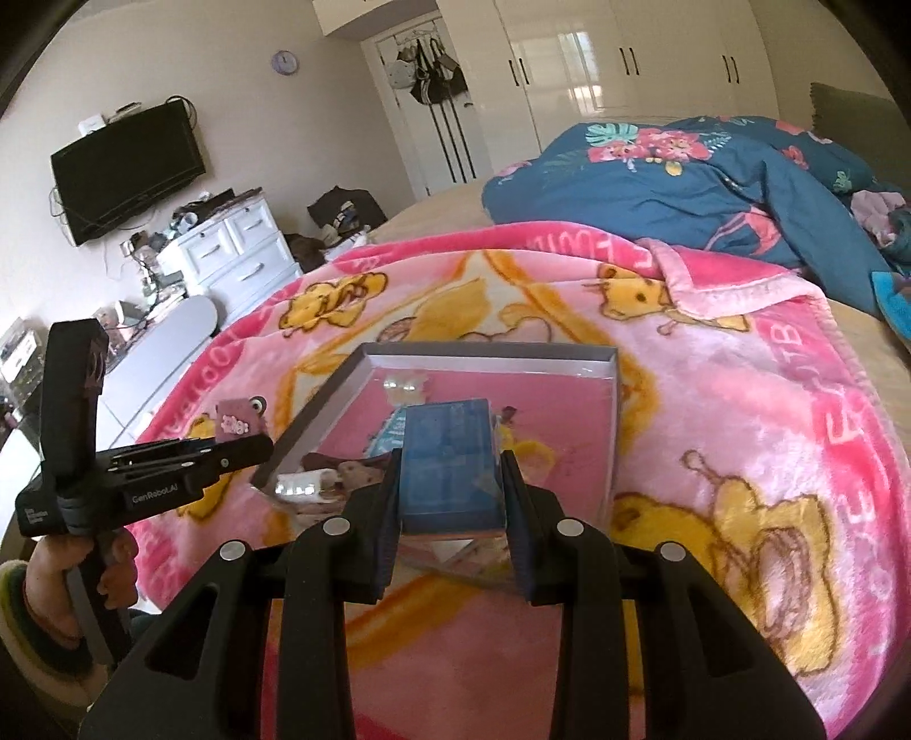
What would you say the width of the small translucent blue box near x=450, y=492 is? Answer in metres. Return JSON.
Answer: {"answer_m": 0.029}
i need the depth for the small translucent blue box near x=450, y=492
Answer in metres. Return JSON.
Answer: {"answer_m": 0.095}
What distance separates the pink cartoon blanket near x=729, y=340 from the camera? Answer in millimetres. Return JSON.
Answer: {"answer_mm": 294}
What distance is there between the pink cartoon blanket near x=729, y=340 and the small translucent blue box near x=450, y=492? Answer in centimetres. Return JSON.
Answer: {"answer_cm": 37.0}
